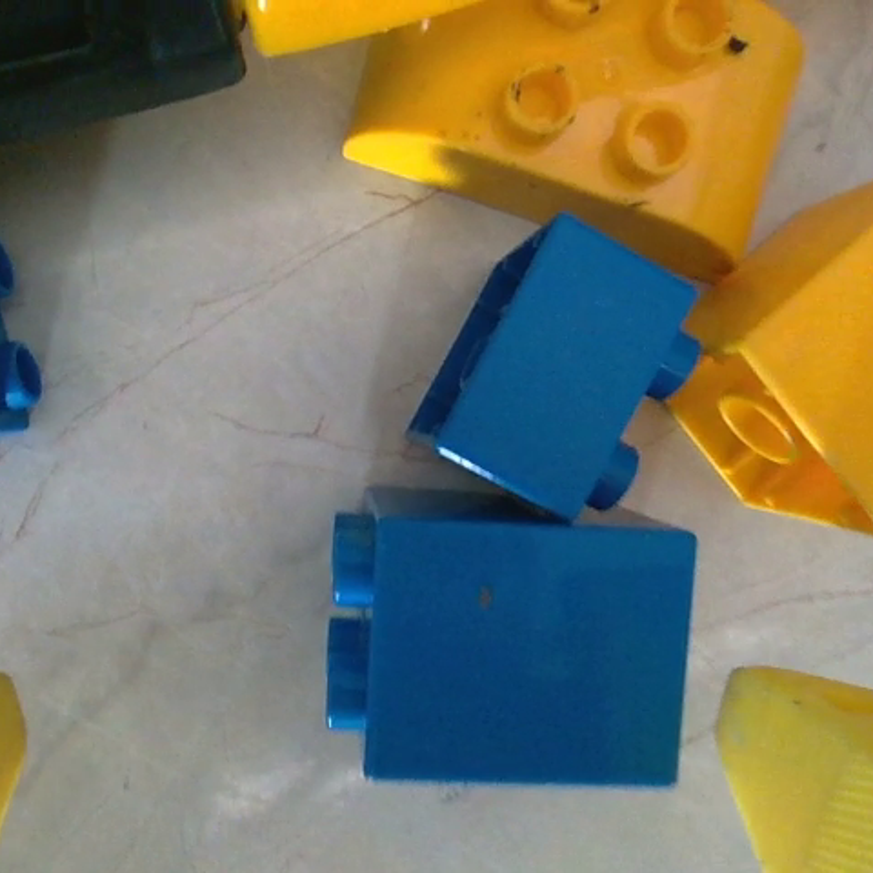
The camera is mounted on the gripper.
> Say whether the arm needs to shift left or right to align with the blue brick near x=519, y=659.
Right
